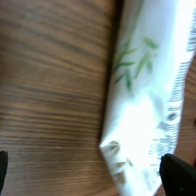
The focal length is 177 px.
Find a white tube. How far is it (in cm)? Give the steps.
Position in the image: (149, 93)
Edges: (109, 86), (183, 101)
Span in the image = sqrt((183 - 109)^2 + (101 - 86)^2) = 76 px
Physical span: about 5.5 cm
Distance = focal length * physical span / span in the image = 177 * 5.5 / 76 = 12.8 cm
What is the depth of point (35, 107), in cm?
11.9
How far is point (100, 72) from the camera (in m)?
0.137
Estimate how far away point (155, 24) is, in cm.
10.5
